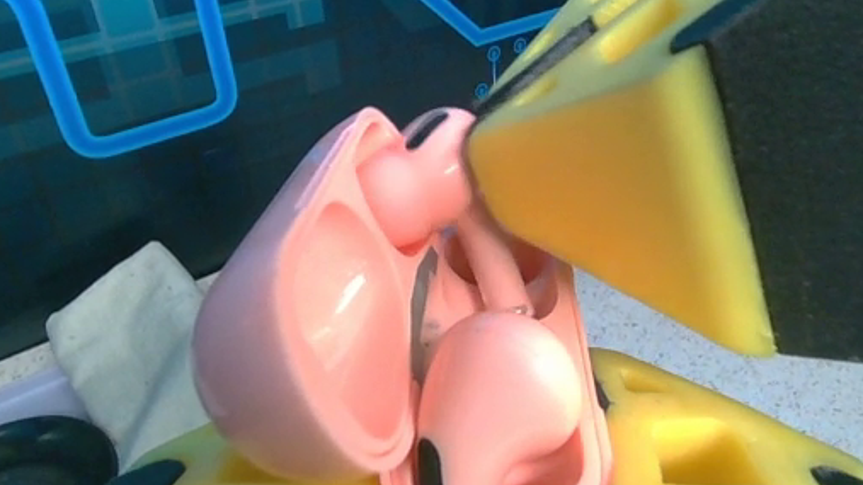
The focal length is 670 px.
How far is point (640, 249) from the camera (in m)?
0.068
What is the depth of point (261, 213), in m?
0.622
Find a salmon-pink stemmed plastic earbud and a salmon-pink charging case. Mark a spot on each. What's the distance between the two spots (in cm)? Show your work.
Salmon-pink stemmed plastic earbud: at (502, 397), depth ~ 5.9 cm
Salmon-pink charging case: at (312, 319), depth ~ 5.8 cm
Gap across the image ~ 1.8 cm
Depth gap = 5.9 - 5.8 = 0.1 cm
Straight-line distance = sqrt(gap across the image**2 + depth gap**2) = sqrt(1.8**2 + 0.1**2) = 1.8 cm
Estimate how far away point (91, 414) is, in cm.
45.7
